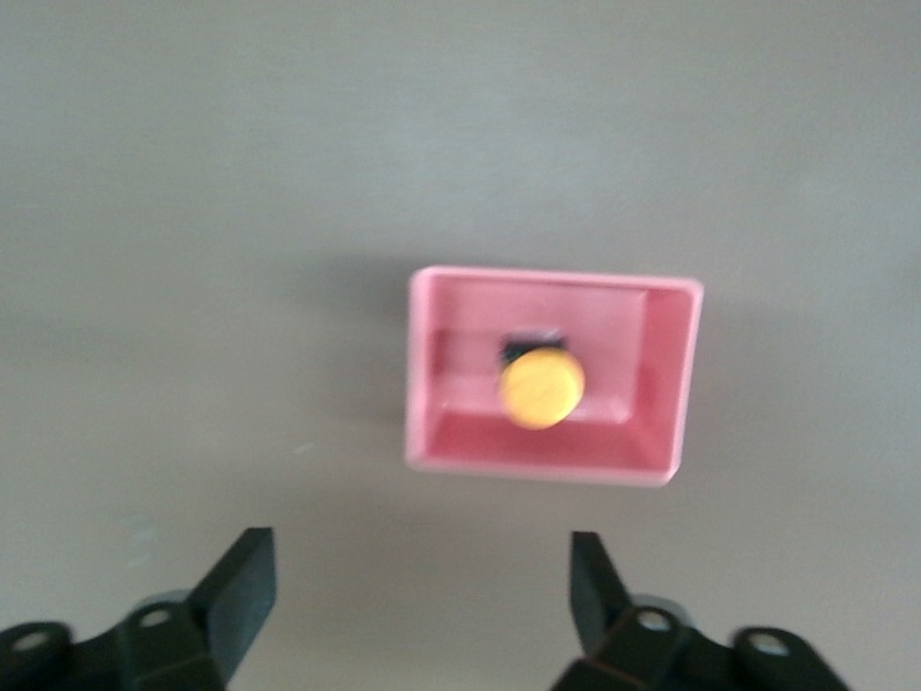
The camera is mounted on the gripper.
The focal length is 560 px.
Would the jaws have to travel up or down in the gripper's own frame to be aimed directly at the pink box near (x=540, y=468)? down
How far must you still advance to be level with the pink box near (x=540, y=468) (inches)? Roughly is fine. 6 in
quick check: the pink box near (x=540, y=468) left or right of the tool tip right
